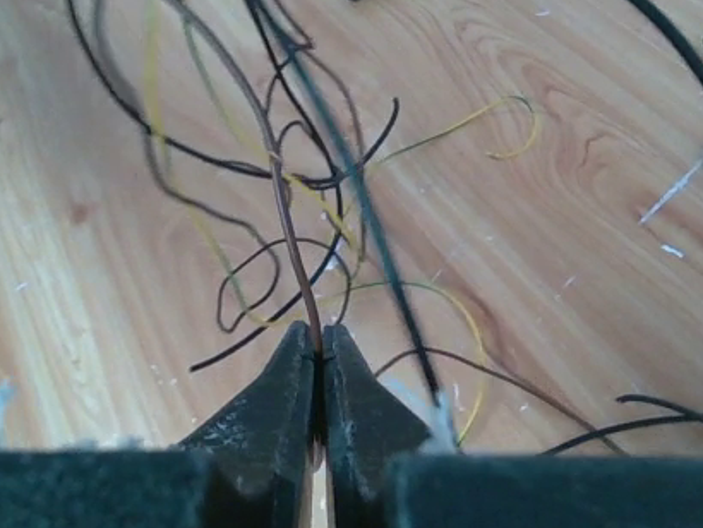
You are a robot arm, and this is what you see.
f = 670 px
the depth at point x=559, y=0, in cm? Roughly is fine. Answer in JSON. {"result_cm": 39}
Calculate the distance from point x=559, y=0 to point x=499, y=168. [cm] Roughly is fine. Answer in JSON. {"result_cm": 12}
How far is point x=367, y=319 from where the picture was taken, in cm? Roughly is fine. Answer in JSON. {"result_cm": 33}
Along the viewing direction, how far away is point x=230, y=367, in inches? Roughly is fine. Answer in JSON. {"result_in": 13}
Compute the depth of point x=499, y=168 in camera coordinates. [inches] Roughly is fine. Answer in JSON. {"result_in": 14}
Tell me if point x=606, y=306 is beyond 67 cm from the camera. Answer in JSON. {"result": false}
